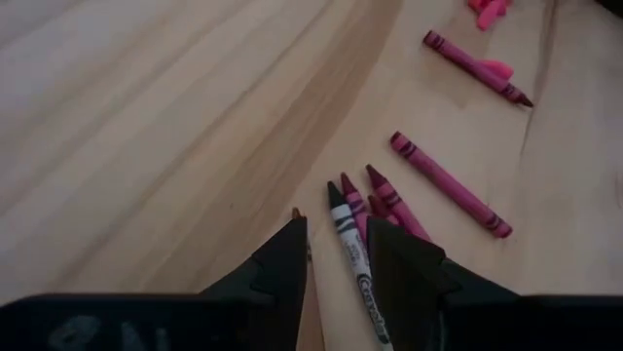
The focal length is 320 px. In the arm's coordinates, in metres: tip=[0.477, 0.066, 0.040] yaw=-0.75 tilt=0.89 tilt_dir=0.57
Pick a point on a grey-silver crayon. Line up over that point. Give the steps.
Grey-silver crayon: pixel (355, 265)
Going straight down, the gripper lands at: (313, 259)
Gap right in the image ≈ 0.019 m
Gap up in the image ≈ -0.001 m
Image right, in the arm's axes = (cos(yaw), sin(yaw)) = (cos(-0.75), sin(-0.75)) = (0.732, -0.682)
Image up, in the arm's axes = (-sin(yaw), cos(yaw)) = (0.682, 0.732)
Move = gap right × image right + gap up × image up = 0.019 × (0.732, -0.682) + (-0.001) × (0.682, 0.732) = (0.013, -0.014) m
Target = tip + move = (0.477, 0.066) + (0.013, -0.014) = (0.490, 0.052) m
Distance to move = √(0.013² + (-0.014)²) = 0.019 m
Lined up before the move (within 0.02 m)? 0.019 < 0.02, so yes
